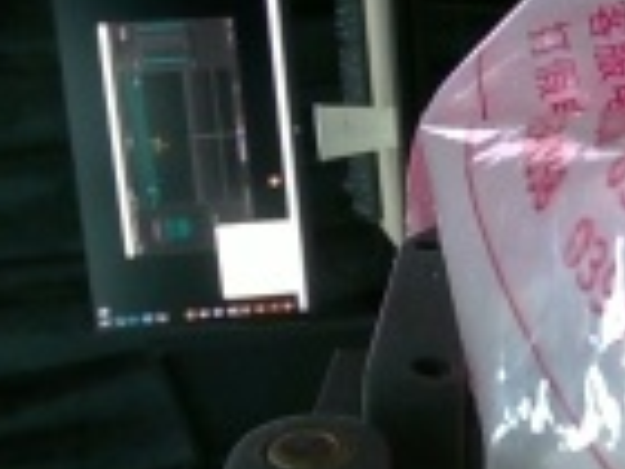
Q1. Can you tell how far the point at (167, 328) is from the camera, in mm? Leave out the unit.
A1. 2271

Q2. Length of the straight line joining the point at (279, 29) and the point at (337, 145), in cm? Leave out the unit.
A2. 57.8

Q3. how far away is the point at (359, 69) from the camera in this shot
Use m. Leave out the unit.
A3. 1.836

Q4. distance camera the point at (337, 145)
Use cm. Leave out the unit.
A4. 169.1

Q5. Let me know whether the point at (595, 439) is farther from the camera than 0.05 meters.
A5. yes

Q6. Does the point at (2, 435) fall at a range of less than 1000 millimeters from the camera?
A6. no

